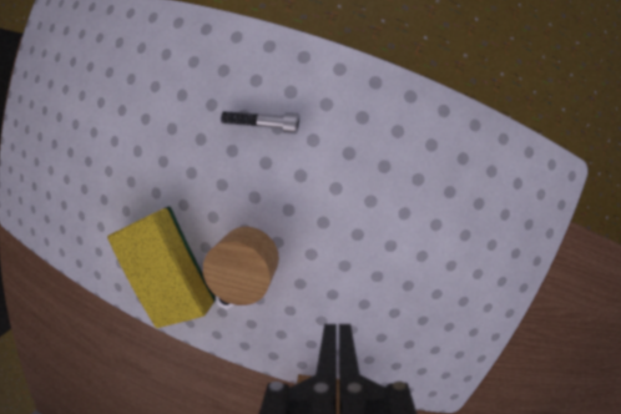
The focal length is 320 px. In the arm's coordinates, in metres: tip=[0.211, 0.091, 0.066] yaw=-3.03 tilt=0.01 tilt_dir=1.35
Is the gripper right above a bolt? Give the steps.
Bolt: pixel (263, 120)
Spot straight below the gripper: (337, 256)
Gap right in the image ≈ -0.052 m
Gap up in the image ≈ 0.105 m
Image right, in the arm's axes = (cos(yaw), sin(yaw)) = (cos(-3.03), sin(-3.03)) = (-0.994, -0.111)
Image up, in the arm's axes = (-sin(yaw), cos(yaw)) = (0.111, -0.994)
Move = gap right * image right + gap up * image up = -0.052 * (-0.994, -0.111) + 0.105 * (0.111, -0.994) = (0.063, -0.099) m
Goal = tip + move = (0.211, 0.091) + (0.063, -0.099) = (0.274, -0.008) m
Distance to move = sqrt(0.063^2 + (-0.099)^2) = 0.117 m
Lined up (within 0.02 m)? 0.117 >= 0.02, so no
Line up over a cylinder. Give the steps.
Cylinder: pixel (241, 266)
Spot straight below the gripper: (337, 256)
Gap right in the image ≈ -0.067 m
Gap up in the image ≈ 0.006 m (measured in the arm's xy plane; from this camera angle, the point appears below the landing spot)
Image right, in the arm's axes = (cos(yaw), sin(yaw)) = (cos(-3.03), sin(-3.03)) = (-0.994, -0.111)
Image up, in the arm's axes = (-sin(yaw), cos(yaw)) = (0.111, -0.994)
Move = gap right * image right + gap up * image up = -0.067 * (-0.994, -0.111) + 0.006 * (0.111, -0.994) = (0.067, 0.001) m
Goal = tip + move = (0.211, 0.091) + (0.067, 0.001) = (0.278, 0.092) m
Distance to move = sqrt(0.067^2 + 0.001^2) = 0.067 m
Already lined up (within 0.02 m)? 0.067 >= 0.02, so no
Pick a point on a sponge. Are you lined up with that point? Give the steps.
Sponge: pixel (162, 269)
Spot straight below the gripper: (337, 256)
Gap right in the image ≈ -0.136 m
Gap up in the image ≈ -0.004 m
Image right, in the arm's axes = (cos(yaw), sin(yaw)) = (cos(-3.03), sin(-3.03)) = (-0.994, -0.111)
Image up, in the arm's axes = (-sin(yaw), cos(yaw)) = (0.111, -0.994)
Move = gap right * image right + gap up * image up = -0.136 * (-0.994, -0.111) + (-0.004) * (0.111, -0.994) = (0.135, 0.019) m
Goal = tip + move = (0.211, 0.091) + (0.135, 0.019) = (0.346, 0.110) m
Distance to move = sqrt(0.135^2 + 0.019^2) = 0.136 m
Lined up (within 0.02 m)? 0.136 >= 0.02, so no
